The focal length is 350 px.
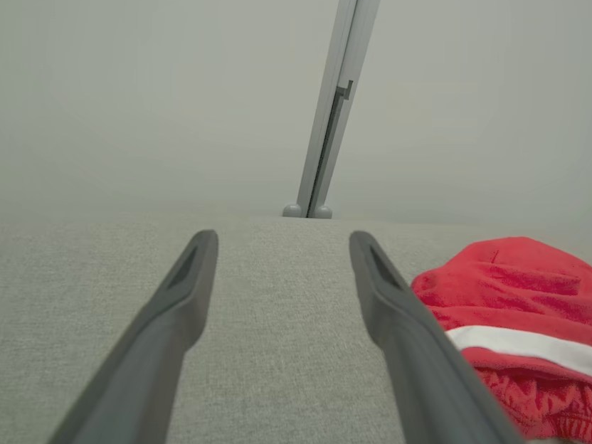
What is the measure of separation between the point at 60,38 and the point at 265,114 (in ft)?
1.126

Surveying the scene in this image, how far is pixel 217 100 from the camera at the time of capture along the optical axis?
2.012 ft

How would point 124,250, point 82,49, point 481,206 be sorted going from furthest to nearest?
point 481,206 > point 82,49 > point 124,250

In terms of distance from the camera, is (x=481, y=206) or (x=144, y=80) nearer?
(x=144, y=80)

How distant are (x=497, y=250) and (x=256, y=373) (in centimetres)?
23.4

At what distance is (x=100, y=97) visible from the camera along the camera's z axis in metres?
0.576

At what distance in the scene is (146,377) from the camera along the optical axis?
0.206ft

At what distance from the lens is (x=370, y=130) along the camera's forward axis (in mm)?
702

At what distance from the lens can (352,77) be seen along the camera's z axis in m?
0.641

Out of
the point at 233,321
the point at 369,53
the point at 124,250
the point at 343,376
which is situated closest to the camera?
the point at 343,376

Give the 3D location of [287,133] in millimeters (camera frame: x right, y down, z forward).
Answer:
(-17, -172, 668)

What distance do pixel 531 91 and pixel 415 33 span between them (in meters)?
0.306

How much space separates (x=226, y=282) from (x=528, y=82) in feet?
2.503

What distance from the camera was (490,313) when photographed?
23.0 cm

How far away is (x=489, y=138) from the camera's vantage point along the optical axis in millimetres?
761

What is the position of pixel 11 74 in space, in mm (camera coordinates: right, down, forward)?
(-453, -236, 535)

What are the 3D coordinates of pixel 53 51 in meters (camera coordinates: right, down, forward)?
(-0.383, -0.269, 0.531)

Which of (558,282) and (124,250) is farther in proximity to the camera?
(124,250)

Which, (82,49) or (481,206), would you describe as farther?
(481,206)

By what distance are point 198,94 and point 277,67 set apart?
5.80 inches

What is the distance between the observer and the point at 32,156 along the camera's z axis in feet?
1.968

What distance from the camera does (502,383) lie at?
0.656 ft

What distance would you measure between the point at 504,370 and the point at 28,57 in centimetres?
72.3
